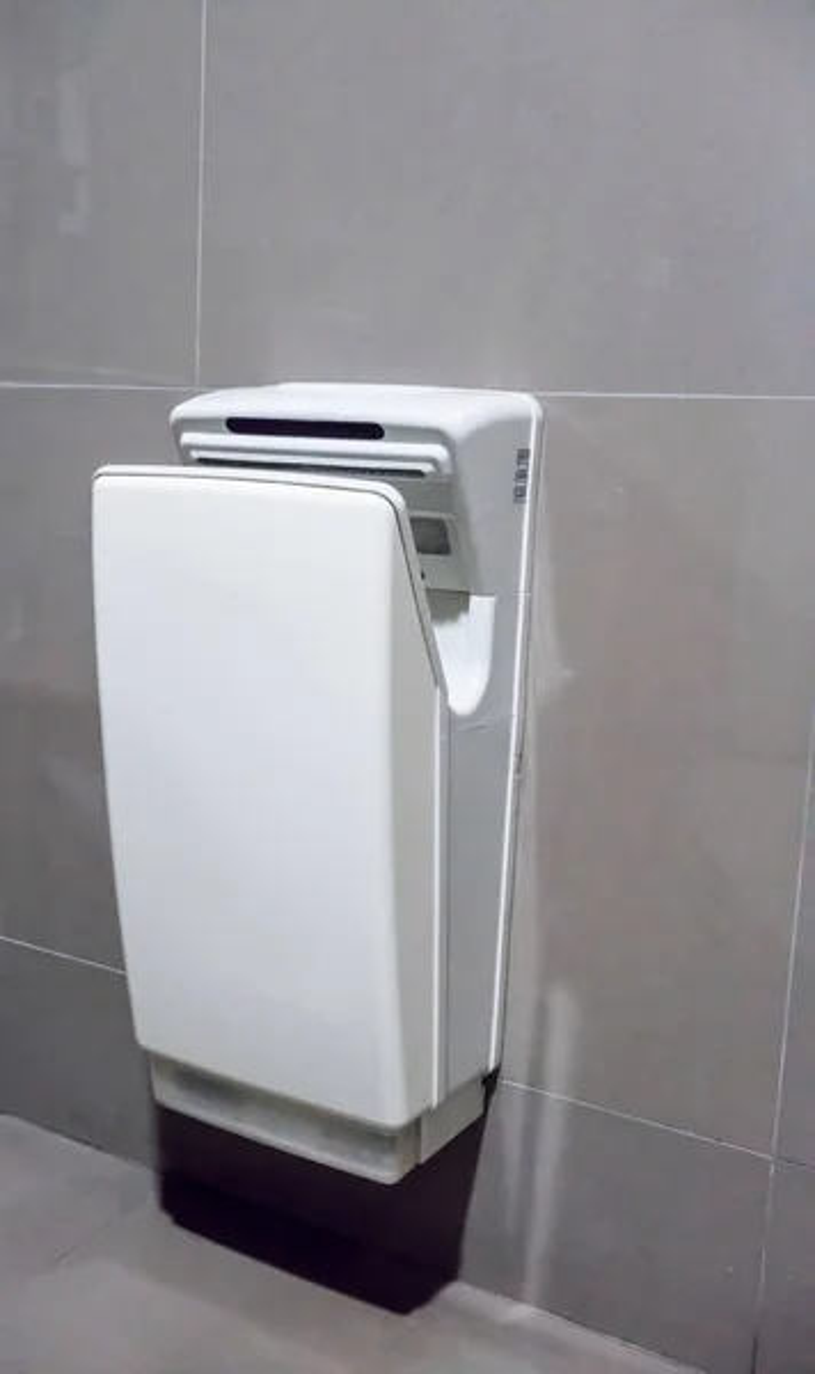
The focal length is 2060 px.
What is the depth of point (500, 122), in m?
1.824
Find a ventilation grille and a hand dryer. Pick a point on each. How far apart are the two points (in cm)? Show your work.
Ventilation grille: pixel (314, 466), depth ≈ 183.6 cm
Hand dryer: pixel (321, 756), depth ≈ 172.2 cm
Gap in the image plane ≈ 25.6 cm
Depth gap = 183.6 - 172.2 = 11.4 cm
Distance = √(gap in the image plane² + depth gap²) = √(25.6² + 11.4²) = 28.0 cm
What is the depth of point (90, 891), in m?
2.203
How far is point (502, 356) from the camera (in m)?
1.855
